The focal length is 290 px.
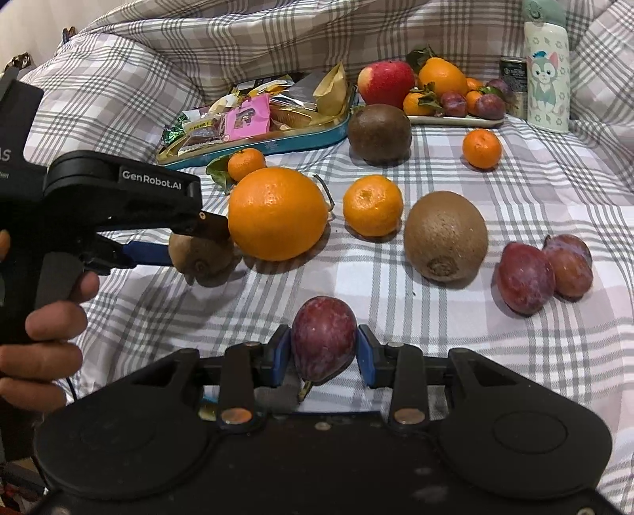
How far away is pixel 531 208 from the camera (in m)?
0.203

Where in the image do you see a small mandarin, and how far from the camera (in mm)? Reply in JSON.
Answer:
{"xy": [481, 148], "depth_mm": 235}

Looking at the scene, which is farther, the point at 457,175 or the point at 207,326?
the point at 457,175

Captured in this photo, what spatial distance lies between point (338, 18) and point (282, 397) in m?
0.468

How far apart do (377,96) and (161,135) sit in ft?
1.183

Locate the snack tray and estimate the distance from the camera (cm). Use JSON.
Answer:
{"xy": [277, 140], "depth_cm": 33.2}

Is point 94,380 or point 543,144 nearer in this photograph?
point 94,380

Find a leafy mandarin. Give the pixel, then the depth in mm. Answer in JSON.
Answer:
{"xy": [246, 163], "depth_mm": 303}

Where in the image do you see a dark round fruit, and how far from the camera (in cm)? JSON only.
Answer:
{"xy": [378, 133], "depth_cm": 25.6}

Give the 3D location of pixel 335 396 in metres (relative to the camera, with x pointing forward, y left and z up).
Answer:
(0.149, -0.006, -0.073)

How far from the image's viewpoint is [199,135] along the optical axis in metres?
0.352

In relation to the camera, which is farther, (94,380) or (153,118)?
(153,118)

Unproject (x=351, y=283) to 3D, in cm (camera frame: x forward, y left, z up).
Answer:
(19.9, -1.8, -1.5)

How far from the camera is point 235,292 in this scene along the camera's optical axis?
0.709ft

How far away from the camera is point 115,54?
1.129ft

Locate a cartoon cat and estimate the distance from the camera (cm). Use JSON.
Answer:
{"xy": [547, 75], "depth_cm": 23.4}

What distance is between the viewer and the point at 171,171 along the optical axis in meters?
0.135

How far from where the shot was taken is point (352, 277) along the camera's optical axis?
20.3 centimetres

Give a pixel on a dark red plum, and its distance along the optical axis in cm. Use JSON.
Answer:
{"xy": [322, 340], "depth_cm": 12.8}

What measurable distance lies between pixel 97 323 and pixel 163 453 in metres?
0.275

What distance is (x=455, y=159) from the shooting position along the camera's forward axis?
0.269m

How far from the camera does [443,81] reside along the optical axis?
30.5 centimetres

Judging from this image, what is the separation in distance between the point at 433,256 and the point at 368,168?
0.155 meters
